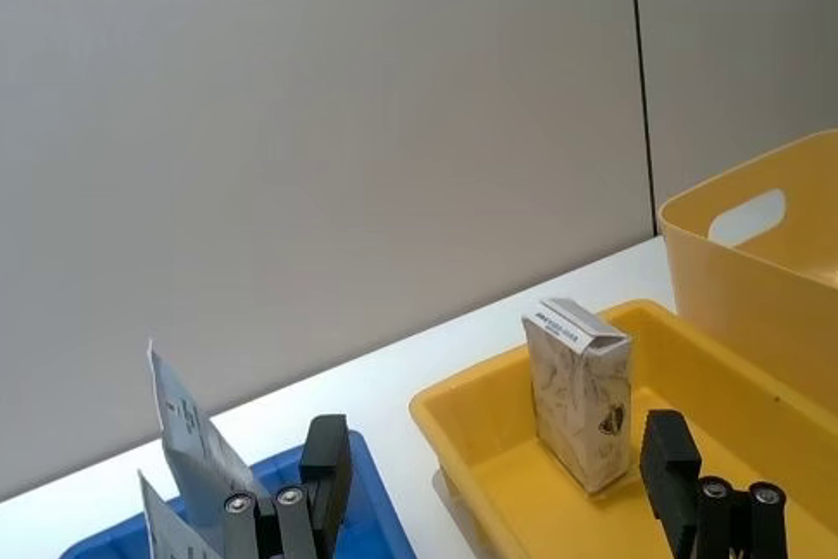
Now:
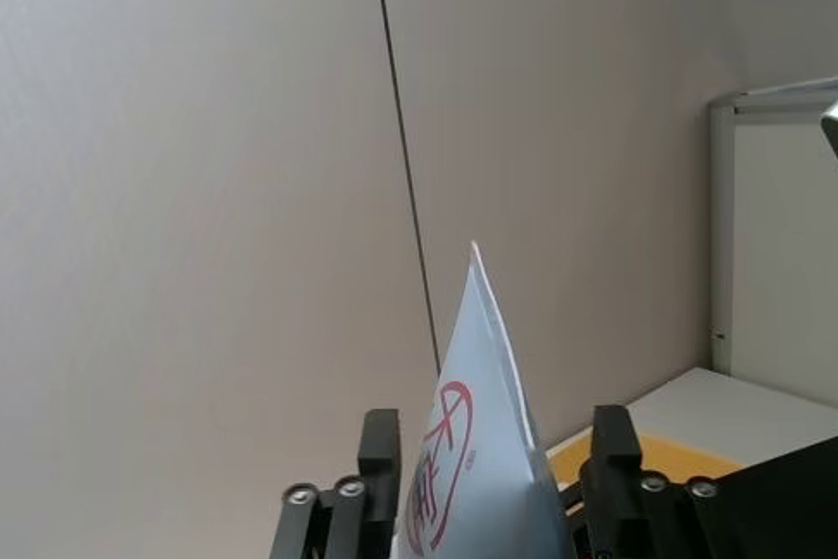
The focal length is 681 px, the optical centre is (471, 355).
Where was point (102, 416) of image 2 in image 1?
[302, 95]
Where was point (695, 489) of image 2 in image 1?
on the gripper
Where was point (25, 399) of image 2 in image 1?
[233, 68]
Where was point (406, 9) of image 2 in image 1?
out of view
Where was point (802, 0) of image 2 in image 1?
out of view
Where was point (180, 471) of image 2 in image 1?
[375, 165]
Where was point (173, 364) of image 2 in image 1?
[365, 45]
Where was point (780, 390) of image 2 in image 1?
out of view
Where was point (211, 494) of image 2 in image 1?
[404, 194]
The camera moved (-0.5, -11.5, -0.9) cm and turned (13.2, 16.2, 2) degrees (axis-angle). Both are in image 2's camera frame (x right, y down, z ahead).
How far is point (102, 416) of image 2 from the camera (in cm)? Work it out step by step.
In image 1: (302, 95)
Lens distortion: small
With the camera's turn undone = (302, 95) rotated by (-13.2, -16.2, -2) degrees = (86, 254)
Disparity in y = 254 - 416 = -162 px
Pixels from centre = 254 - 355 = -101 px
Depth = (focal length * move down - pixels from centre * move ahead) / disparity = (681 * (-11.5) - (-101) * (-0.9)) / (-162) = (-7831.5 - 90.9) / (-162) = -7922.4 / (-162) = 48.9 cm
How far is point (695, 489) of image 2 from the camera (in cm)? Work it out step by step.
In image 1: it moves with the camera, so can't triangulate
Depth by eye ~ 15.6 cm
